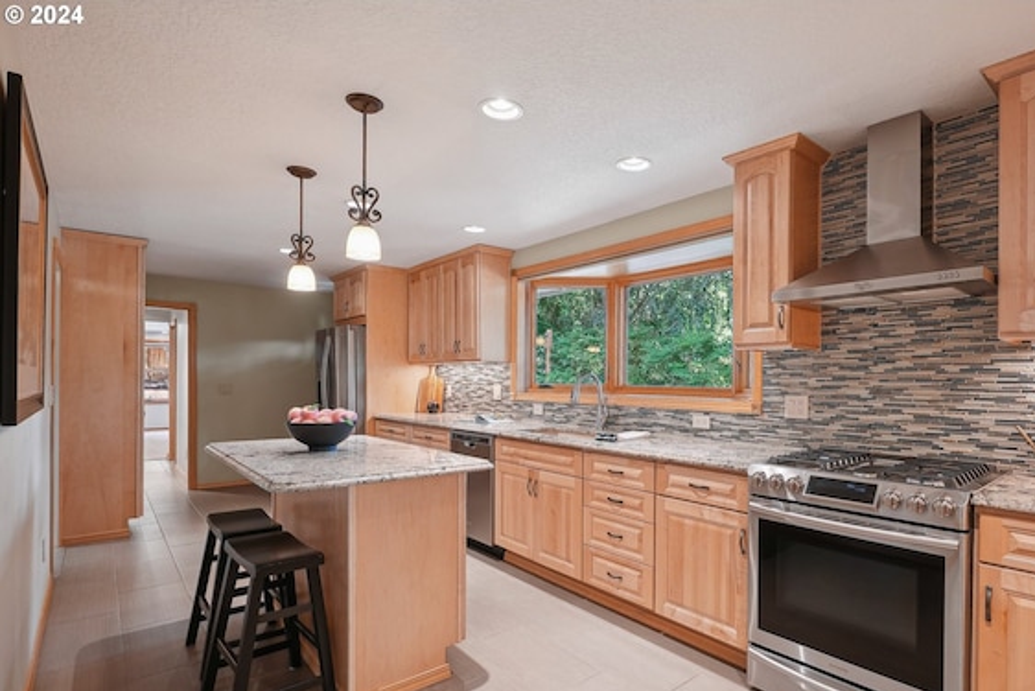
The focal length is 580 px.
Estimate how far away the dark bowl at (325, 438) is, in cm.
257.8
